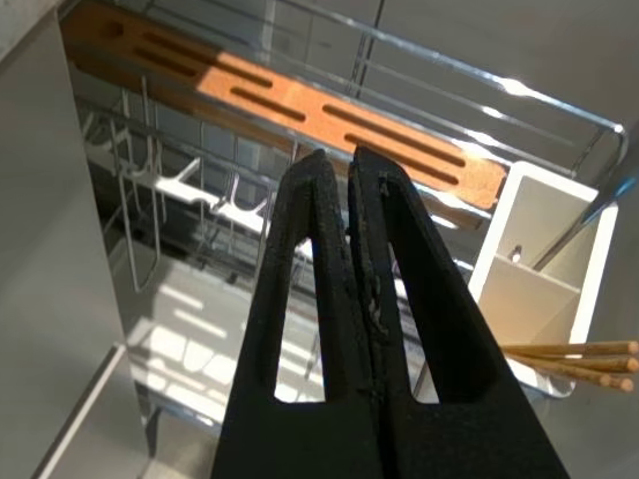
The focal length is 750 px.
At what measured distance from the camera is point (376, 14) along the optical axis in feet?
2.31

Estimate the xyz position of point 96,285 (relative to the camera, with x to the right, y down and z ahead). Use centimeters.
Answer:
(-14.8, 3.0, 48.9)

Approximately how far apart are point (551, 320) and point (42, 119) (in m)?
0.35

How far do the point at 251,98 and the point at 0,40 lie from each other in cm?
32.7

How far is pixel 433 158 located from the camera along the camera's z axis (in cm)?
54.3

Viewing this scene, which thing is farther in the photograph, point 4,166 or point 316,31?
point 316,31

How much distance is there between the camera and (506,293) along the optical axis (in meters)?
0.50

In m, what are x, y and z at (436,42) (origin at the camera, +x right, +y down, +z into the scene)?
(0.109, -0.188, 0.707)

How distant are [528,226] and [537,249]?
0.02m

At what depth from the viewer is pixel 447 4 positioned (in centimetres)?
66.4

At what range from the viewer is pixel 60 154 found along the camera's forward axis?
0.36 meters

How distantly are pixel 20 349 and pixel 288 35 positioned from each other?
1.310ft

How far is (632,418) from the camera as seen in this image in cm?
43.0

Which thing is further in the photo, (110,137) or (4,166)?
(110,137)

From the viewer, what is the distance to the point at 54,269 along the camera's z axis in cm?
41.3

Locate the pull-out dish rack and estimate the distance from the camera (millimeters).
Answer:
(276, 113), 551 millimeters

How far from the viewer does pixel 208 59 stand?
1.872ft

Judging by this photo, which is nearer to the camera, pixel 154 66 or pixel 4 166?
pixel 4 166
